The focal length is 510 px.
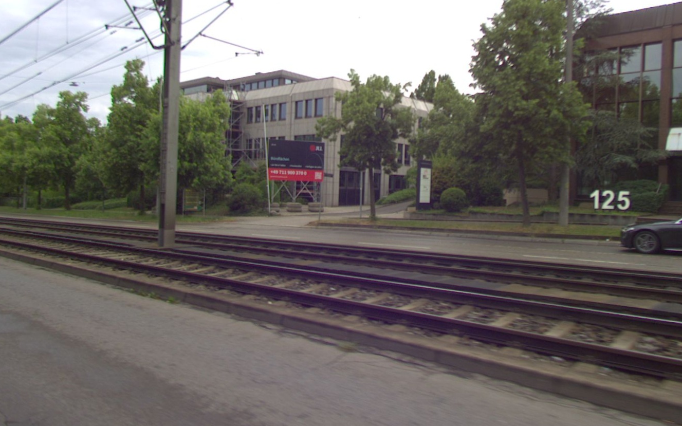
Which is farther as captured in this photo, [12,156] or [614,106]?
[12,156]

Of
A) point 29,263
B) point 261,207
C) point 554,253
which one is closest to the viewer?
point 29,263

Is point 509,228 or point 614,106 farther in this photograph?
point 614,106

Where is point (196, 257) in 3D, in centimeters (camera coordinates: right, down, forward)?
(-318, 95, 1141)

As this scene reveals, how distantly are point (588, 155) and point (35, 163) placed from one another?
1802 inches

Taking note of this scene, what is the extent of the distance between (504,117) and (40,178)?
46.5 metres

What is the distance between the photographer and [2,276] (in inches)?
384

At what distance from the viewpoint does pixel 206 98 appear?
38390mm

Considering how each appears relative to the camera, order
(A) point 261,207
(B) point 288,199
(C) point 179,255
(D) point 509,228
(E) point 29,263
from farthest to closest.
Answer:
(B) point 288,199 → (A) point 261,207 → (D) point 509,228 → (C) point 179,255 → (E) point 29,263

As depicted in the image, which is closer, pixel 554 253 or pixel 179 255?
pixel 179 255

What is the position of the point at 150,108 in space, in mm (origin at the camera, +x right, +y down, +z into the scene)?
(-14944, -8009, 40057)

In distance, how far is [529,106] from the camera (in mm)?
19100

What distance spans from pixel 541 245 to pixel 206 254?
39.3 feet

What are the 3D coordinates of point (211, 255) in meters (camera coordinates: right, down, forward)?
(-3.05, 0.97, 12.19)

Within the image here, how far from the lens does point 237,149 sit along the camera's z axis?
5450 cm

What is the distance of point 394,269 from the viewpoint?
33.1 feet

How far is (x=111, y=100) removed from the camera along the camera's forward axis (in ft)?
127

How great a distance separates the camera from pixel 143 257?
42.0ft

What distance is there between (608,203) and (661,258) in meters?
14.6

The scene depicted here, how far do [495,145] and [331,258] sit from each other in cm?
1294

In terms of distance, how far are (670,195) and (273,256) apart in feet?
85.4

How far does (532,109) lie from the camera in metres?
19.1

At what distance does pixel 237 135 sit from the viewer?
54.3 metres
